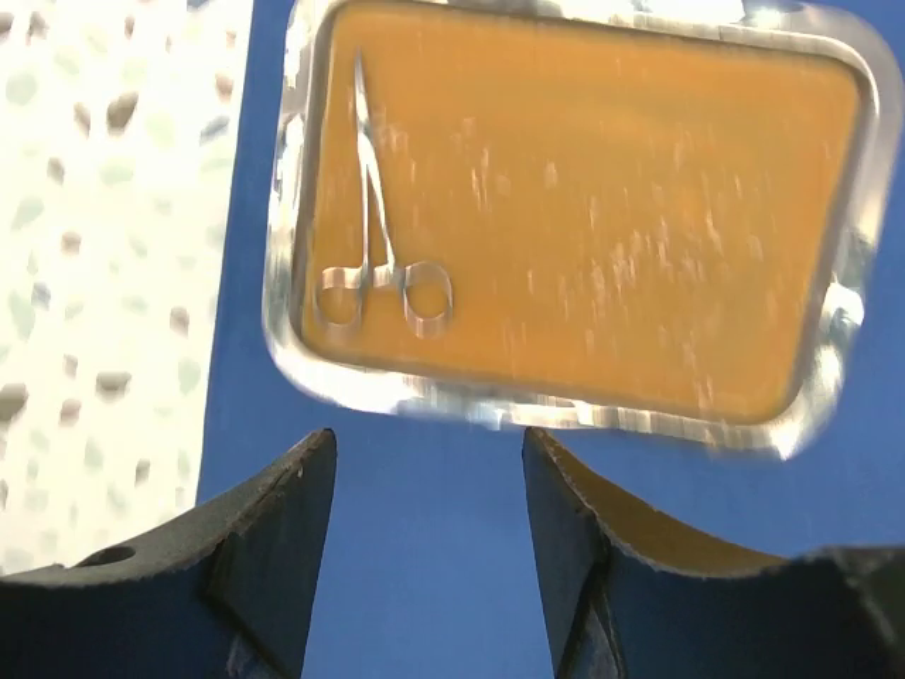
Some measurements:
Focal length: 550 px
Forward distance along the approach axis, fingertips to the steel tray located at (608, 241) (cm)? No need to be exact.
Approx. 11 centimeters.
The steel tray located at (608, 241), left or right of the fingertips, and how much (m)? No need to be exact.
Right: 0.07 meters.
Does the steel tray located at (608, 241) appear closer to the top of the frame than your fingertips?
Yes.
